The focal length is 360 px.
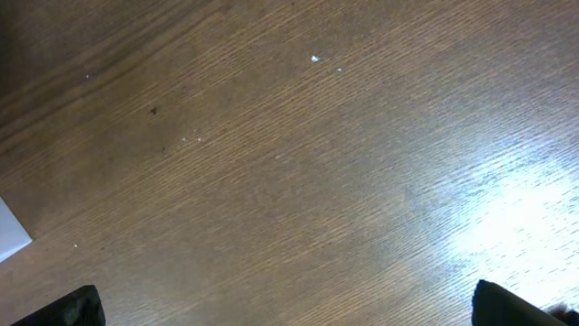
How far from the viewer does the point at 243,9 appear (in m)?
0.251

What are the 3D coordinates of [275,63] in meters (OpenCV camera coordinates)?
(-0.010, -0.070, 0.255)

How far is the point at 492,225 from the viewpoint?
26.6cm

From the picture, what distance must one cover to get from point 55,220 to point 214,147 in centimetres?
14.0

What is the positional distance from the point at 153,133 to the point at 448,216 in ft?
0.741

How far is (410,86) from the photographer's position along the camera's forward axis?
0.256 m

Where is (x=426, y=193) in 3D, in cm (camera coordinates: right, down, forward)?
(10.0, 2.2, 26.4)

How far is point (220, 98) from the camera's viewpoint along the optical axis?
258mm

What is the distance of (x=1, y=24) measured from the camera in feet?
0.832

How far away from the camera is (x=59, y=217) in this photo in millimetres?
269

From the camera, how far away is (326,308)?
27.5 centimetres

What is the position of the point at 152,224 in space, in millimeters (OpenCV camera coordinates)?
(-106, 47, 269)

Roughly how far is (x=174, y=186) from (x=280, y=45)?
129mm

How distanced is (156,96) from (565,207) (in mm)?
307

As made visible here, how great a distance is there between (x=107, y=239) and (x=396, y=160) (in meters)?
0.228

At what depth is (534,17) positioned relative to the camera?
25.0cm

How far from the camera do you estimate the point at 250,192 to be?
265mm

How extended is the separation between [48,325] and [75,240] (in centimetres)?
23.4
